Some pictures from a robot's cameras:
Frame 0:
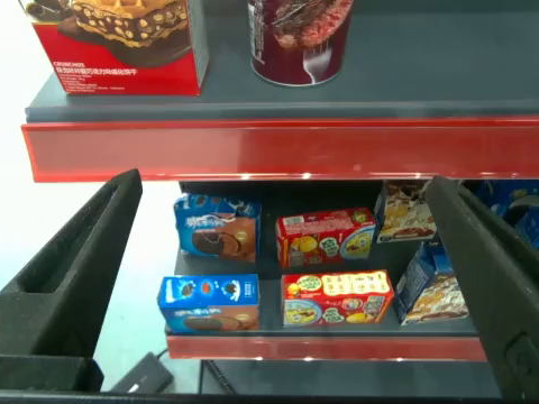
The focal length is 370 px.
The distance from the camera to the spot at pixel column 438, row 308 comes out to 19.8 in.
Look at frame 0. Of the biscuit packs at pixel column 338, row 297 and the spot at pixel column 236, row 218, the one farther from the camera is the spot at pixel column 236, row 218.
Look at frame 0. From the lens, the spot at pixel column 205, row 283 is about 19.7 in away.
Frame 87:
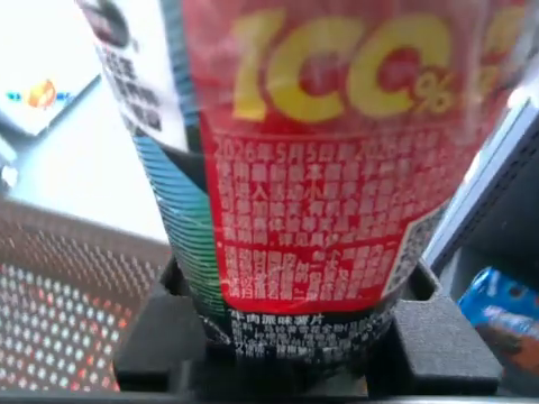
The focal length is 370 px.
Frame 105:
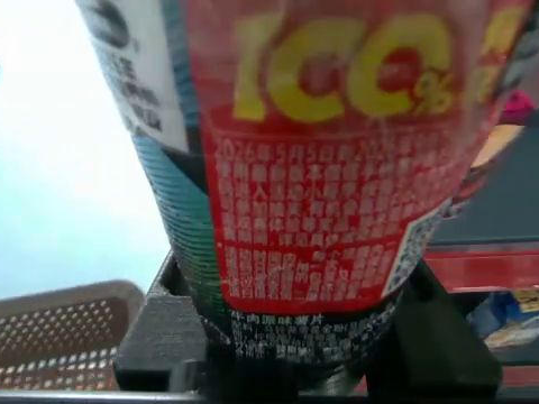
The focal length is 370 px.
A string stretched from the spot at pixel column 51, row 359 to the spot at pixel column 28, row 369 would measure 1.0 in.
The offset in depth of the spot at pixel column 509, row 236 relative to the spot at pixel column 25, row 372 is -2.0 in.
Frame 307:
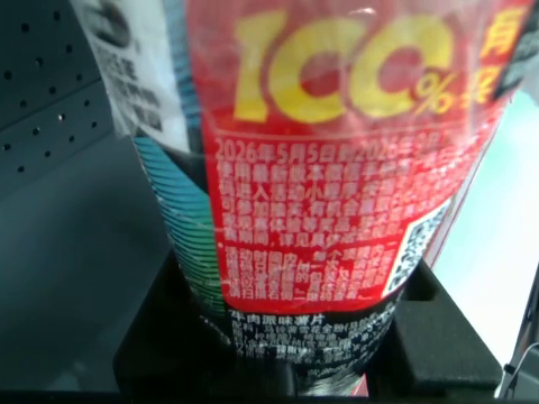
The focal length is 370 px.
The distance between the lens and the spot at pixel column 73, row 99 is 11.8 in.
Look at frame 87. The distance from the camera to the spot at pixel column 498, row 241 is 24.4 in.
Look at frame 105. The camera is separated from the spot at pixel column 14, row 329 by 13.7 in.
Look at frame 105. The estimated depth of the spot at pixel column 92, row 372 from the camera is 14.9 in.
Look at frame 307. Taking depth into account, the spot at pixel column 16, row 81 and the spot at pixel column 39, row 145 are 2.2 in apart.
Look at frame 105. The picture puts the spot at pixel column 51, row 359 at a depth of 14.8 in.
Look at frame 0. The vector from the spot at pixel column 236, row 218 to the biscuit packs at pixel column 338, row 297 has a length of 8.1 in.
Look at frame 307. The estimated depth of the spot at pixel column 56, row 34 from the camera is 10.4 in.
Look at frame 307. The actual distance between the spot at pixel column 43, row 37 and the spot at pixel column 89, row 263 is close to 6.6 in.
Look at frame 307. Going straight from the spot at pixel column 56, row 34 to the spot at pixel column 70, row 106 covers 2.3 in.
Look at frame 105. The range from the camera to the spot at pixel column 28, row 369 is 14.7 in.
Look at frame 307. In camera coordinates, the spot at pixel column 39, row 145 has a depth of 11.5 in.
